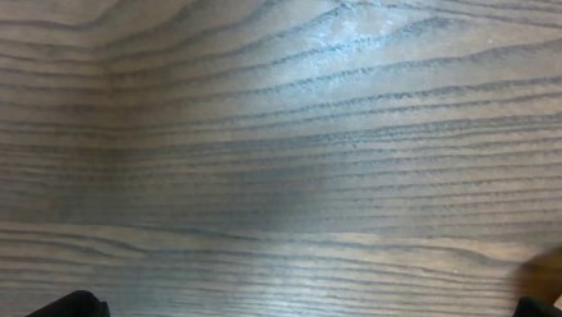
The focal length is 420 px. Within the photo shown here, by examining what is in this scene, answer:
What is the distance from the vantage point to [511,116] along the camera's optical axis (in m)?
0.22

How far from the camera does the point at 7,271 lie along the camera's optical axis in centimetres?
22.0

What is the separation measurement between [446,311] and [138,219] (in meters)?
0.19

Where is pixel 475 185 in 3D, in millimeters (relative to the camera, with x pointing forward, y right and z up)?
(228, 110, -15)

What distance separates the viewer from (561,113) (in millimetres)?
222

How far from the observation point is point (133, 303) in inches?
9.00

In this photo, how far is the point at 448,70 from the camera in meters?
0.21

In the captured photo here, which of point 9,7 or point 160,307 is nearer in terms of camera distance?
point 9,7

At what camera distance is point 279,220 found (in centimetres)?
22.4

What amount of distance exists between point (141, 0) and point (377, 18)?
4.44 inches

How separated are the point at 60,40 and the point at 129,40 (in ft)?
0.10

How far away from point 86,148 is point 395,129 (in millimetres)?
157

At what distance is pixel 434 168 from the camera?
8.81 inches

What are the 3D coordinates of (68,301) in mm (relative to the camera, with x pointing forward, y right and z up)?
(89, -45, -30)

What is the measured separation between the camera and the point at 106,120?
207 millimetres

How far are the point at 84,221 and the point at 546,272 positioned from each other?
26.7cm

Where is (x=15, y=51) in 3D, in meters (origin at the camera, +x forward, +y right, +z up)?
(0.197, -0.122, 0.049)

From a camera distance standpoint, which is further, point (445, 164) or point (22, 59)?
point (445, 164)

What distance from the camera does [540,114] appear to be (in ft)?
0.73

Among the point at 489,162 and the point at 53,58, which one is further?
the point at 489,162

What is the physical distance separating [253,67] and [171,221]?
9.1cm
